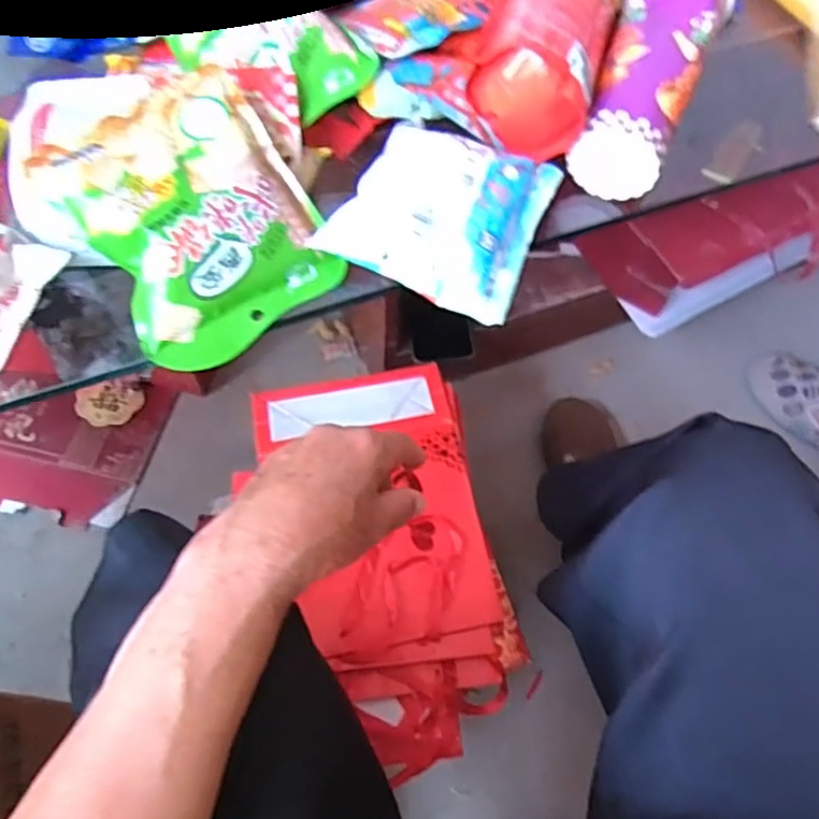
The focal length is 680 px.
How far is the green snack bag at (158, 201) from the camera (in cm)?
40.9
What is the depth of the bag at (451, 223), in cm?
41.1
